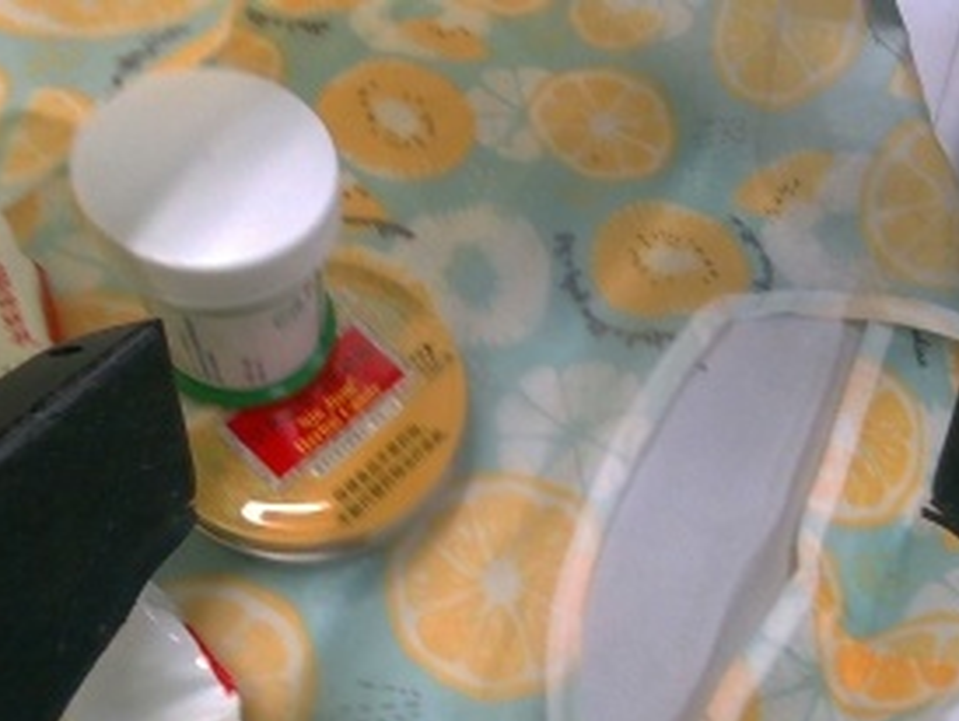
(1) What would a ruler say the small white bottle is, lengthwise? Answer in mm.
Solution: About 60 mm, I think.
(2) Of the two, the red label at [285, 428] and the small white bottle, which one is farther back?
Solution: The red label sits farther back.
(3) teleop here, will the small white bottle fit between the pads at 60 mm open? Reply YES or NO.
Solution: YES
